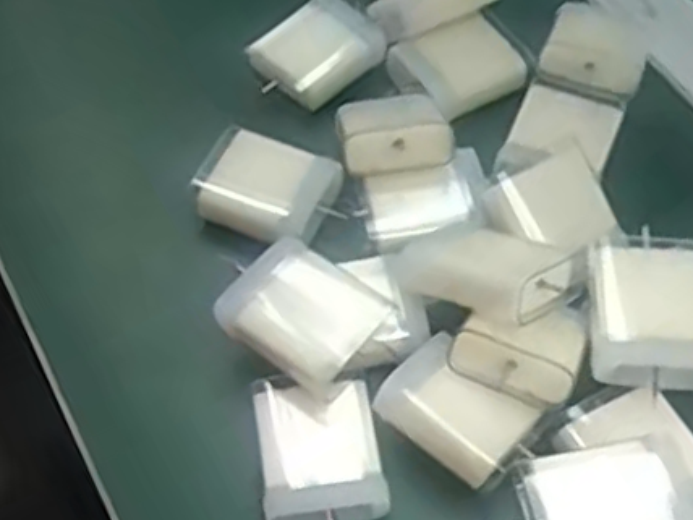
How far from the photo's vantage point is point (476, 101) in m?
0.43

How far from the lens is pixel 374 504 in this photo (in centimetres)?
32.2

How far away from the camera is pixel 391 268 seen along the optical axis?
368mm

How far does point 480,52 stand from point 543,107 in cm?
3.7

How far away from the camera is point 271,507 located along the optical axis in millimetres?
319

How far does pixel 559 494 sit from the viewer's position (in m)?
0.31

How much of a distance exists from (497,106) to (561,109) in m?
0.03

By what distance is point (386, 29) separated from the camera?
44.5 cm

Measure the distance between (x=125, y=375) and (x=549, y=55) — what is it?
0.717ft

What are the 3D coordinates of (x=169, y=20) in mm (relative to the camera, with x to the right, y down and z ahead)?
(-101, -135, 557)

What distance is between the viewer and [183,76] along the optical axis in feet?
1.91

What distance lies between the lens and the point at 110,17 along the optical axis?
21.35 inches

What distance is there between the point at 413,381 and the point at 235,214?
0.11 meters

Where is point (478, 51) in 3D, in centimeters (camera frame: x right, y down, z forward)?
(5.6, -8.9, 43.0)

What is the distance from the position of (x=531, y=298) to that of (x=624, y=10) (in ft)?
0.62

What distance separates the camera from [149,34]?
0.56 m

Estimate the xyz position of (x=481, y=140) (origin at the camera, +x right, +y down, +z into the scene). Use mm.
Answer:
(55, -49, 409)

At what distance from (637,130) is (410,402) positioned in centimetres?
16.9
